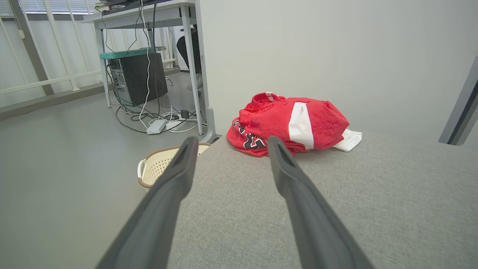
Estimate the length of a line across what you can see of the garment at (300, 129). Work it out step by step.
Physical size ≈ 23.1 cm
Edges: (234, 119), (342, 136)
Apparent size = sqrt((342 - 234)^2 + (136 - 119)^2) = 109 px
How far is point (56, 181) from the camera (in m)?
0.885
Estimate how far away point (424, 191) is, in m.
0.250
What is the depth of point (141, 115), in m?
1.608
